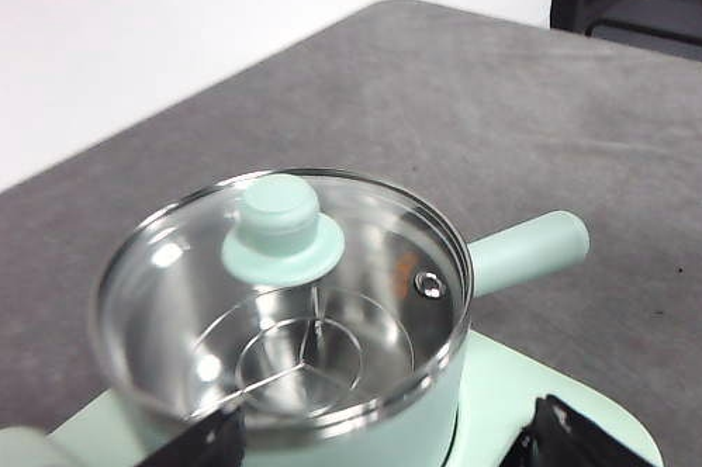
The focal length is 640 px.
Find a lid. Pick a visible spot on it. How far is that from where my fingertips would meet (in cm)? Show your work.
Where the fingertips would meet: at (397, 418), depth ~ 12.3 cm
Lid: at (201, 334), depth ~ 30.7 cm
Ahead = object depth - fingertip depth = 30.7 - 12.3 = 18.4 cm
Right of the fingertips ~ -9.2 cm
Down from the fingertips ~ 0.4 cm
Straight-line distance = sqrt(ahead**2 + right**2 + down**2) = sqrt(18.4**2 + (-9.2)**2 + 0.4**2) = 20.6 cm
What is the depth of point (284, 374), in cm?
30.0
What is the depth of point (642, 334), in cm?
43.5
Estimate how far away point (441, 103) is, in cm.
68.2
